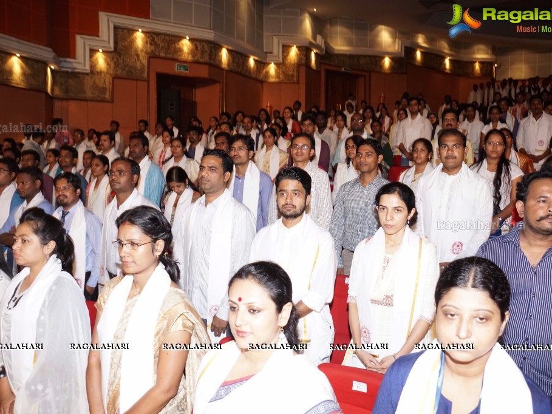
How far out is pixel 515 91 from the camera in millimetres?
16508

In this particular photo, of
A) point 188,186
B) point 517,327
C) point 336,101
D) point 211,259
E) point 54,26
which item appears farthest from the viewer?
point 336,101

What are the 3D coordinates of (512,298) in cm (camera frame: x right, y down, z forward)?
(99, 39, 231)

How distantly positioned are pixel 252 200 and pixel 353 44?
14.0 meters

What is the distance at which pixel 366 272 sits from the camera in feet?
9.20

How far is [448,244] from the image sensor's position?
3810mm

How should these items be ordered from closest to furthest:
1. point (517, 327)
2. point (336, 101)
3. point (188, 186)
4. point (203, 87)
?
point (517, 327) → point (188, 186) → point (203, 87) → point (336, 101)

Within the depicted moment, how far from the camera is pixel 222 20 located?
1356cm

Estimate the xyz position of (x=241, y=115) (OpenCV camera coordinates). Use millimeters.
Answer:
(-675, -1795, 10806)

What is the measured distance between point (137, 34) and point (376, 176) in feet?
33.5

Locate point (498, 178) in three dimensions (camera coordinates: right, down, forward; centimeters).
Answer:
(190, -24, 470)

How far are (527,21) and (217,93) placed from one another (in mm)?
11227

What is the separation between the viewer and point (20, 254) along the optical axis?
2.69 metres

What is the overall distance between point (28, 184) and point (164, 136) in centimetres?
372

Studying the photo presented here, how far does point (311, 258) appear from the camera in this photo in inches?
115

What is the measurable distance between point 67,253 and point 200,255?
944mm

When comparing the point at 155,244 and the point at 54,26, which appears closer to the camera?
the point at 155,244

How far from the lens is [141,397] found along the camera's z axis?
213 centimetres

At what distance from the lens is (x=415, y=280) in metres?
2.70

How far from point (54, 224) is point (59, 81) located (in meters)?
10.6

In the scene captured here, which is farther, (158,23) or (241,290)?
(158,23)

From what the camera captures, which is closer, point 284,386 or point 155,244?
point 284,386

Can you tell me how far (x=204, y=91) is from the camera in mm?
14485
